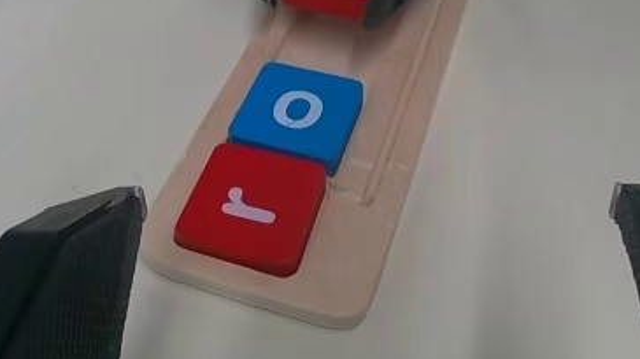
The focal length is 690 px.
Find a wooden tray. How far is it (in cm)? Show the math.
Position in the image: (416, 83)
Opposite edges: (232, 72), (425, 134)
Size in pixels = √((425 − 232)² + (134 − 72)²) = 203 px
Actual size ≈ 6.1 cm
Depth = focal length × actual size ÷ size in pixels = 690 × 6.1 ÷ 203 = 20.7 cm
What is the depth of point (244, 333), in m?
0.160
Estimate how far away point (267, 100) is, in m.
0.193
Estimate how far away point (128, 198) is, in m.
0.101
